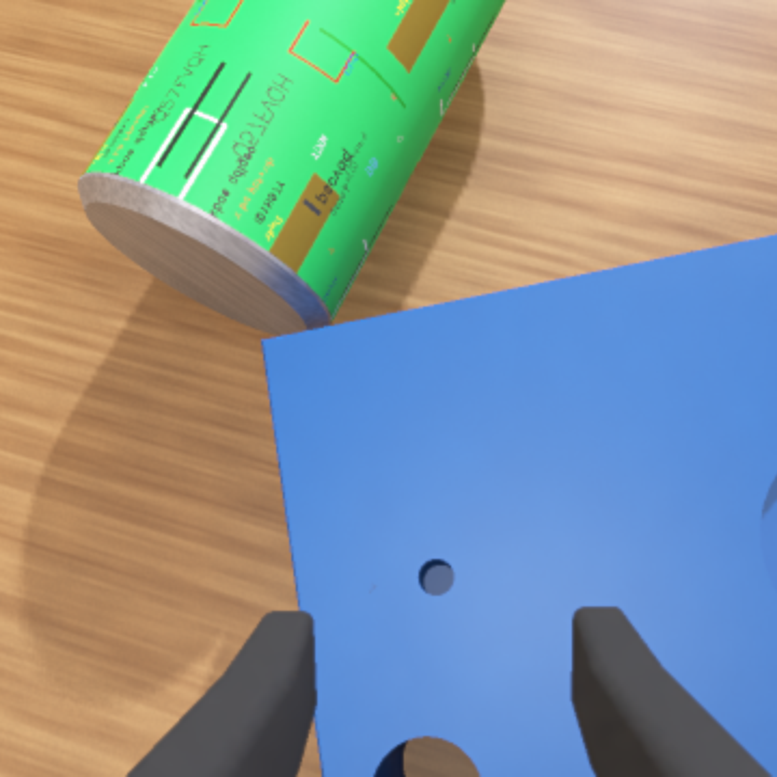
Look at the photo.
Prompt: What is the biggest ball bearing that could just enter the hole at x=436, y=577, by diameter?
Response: 0.007 m.

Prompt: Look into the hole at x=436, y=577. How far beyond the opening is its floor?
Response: 0.013 m.

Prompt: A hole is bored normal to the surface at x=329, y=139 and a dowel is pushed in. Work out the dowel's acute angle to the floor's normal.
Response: 44 degrees.

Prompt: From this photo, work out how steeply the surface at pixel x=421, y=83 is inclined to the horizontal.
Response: 69 degrees.

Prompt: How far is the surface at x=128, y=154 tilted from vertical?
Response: 69 degrees.

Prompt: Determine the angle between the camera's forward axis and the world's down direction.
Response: 19 degrees.

